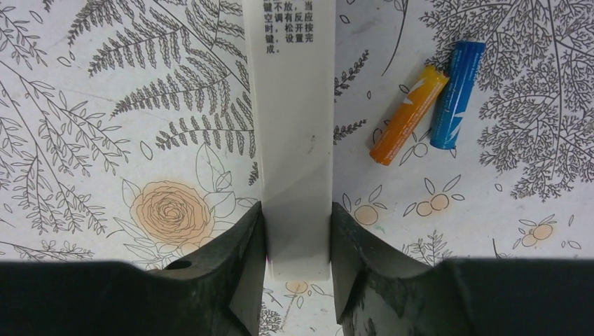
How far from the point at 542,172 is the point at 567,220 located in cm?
3.6

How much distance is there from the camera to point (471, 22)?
11.5 centimetres

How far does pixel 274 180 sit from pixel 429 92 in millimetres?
70

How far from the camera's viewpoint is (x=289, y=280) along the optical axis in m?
0.14

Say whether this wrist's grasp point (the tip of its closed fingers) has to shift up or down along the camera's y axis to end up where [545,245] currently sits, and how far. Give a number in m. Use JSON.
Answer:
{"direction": "down", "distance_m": 0.022}

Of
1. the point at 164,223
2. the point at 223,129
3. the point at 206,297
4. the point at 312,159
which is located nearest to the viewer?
the point at 206,297

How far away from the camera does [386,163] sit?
0.13 m

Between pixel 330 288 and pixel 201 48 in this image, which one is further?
pixel 330 288

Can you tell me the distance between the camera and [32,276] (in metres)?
0.03

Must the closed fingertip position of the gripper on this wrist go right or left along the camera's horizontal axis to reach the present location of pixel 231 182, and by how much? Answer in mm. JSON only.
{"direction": "left", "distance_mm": 32}

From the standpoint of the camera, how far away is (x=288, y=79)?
0.334 feet

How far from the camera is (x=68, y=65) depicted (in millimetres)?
123

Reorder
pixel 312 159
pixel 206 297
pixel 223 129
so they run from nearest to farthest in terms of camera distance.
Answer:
pixel 206 297 < pixel 312 159 < pixel 223 129

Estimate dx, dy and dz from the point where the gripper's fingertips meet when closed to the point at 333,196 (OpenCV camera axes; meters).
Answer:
(0.017, -0.006, 0.000)

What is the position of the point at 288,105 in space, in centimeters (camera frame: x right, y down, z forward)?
(-0.4, -2.3, 10.5)

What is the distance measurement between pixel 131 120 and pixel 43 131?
1.65 inches

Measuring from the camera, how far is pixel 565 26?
11.6cm

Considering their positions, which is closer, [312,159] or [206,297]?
[206,297]

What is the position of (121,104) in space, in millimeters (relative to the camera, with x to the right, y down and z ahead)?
(-77, -29, 130)

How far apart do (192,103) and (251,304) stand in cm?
8.4

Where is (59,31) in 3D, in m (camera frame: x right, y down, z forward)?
(-0.094, -0.055, 0.117)

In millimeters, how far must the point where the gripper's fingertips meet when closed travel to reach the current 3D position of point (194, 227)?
56

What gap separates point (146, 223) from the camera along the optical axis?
157 millimetres

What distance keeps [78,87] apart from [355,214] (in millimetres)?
137

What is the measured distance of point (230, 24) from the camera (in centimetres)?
11.6

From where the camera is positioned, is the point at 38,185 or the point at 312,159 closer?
the point at 312,159

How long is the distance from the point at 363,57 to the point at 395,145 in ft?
0.13
